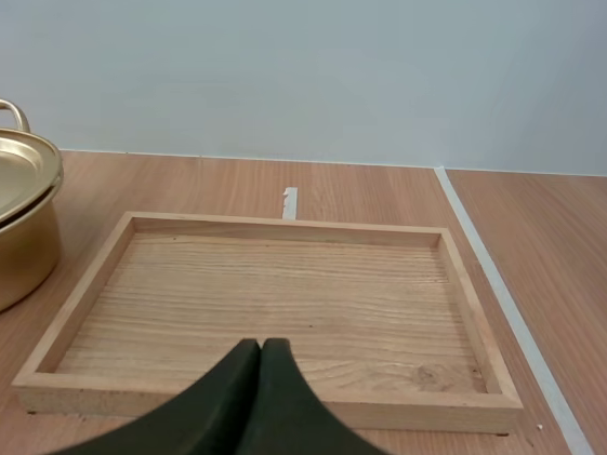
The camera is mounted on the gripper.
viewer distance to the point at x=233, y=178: 43.6 centimeters
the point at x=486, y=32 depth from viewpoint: 38.6 centimeters
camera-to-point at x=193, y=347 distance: 25.1 centimeters
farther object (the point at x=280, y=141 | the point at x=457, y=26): the point at x=280, y=141
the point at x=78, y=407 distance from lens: 21.8 centimeters
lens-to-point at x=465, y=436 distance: 21.7 centimeters
